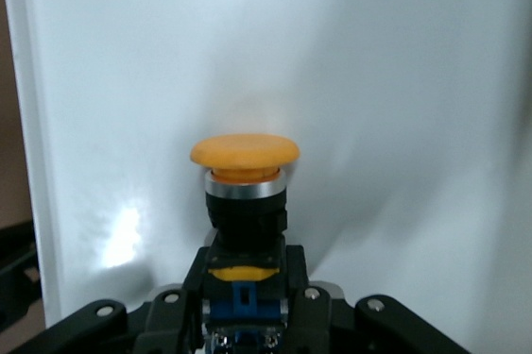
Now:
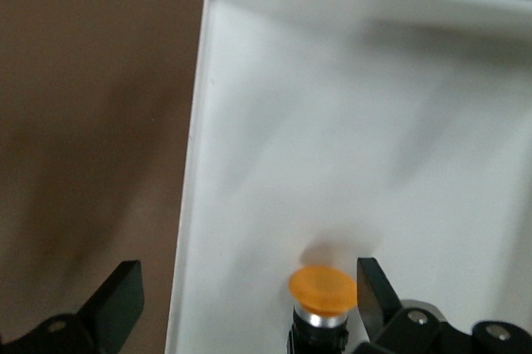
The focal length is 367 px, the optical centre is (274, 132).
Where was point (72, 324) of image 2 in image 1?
on the gripper
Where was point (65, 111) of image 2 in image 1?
out of view
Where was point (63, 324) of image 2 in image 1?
on the gripper
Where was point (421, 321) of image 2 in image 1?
on the gripper
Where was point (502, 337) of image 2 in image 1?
on the gripper
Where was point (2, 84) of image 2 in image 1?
out of view
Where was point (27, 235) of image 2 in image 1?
out of view
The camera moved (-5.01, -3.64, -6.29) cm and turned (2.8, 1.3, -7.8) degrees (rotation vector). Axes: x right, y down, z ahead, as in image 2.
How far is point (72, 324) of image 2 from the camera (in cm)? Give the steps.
In image 1: it moves with the camera, so can't triangulate
Estimated depth ≈ 10.4 cm
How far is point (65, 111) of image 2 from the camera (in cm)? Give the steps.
In image 1: out of view, so can't triangulate
Estimated depth ≈ 40.5 cm
